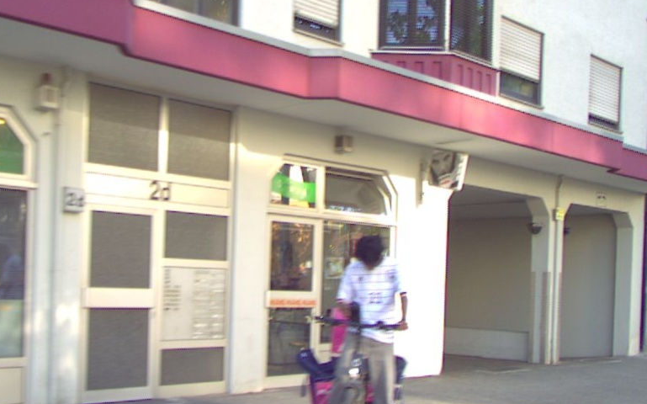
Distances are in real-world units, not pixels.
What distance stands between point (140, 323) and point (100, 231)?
136cm

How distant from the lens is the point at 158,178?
30.6 ft

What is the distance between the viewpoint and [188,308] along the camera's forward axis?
9.50 metres

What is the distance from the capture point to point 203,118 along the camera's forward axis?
9974 mm

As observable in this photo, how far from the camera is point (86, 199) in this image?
817 cm

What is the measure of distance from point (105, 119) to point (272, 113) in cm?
245

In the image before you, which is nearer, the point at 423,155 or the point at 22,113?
the point at 22,113

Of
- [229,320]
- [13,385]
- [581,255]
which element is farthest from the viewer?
[581,255]

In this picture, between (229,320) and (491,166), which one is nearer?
(229,320)

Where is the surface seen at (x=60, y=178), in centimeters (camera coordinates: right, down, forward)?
(-264, -25, 818)

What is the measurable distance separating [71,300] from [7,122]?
183 cm

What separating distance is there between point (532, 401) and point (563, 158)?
18.8ft

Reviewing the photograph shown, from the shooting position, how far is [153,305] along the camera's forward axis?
908cm

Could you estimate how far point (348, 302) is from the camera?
6.61 m

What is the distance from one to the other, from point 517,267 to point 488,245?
90 cm

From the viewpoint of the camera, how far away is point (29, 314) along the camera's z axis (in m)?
7.91

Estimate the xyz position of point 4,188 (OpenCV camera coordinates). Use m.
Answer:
(-3.13, -0.15, 7.91)

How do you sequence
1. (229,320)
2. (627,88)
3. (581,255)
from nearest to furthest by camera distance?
(229,320)
(627,88)
(581,255)

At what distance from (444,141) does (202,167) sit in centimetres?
422

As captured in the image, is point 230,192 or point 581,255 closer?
point 230,192

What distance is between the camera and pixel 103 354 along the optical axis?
8587 millimetres

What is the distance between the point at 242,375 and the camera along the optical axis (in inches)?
394

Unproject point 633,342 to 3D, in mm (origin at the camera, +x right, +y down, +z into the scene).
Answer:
(6339, 2846, 18357)
